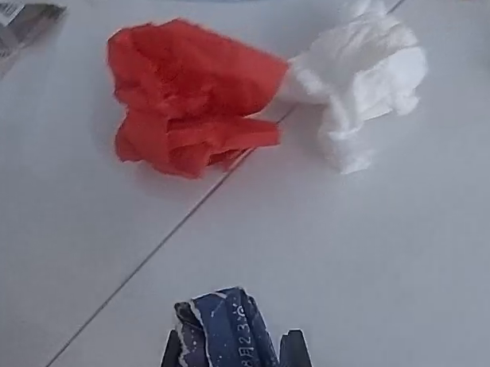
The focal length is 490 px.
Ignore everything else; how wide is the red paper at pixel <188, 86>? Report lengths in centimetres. 6.4cm
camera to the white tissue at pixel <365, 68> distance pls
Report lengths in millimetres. 188mm
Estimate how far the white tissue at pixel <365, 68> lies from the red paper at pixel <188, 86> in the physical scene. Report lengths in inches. 2.9in
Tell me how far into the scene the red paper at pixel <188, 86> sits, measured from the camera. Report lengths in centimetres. 20.0cm
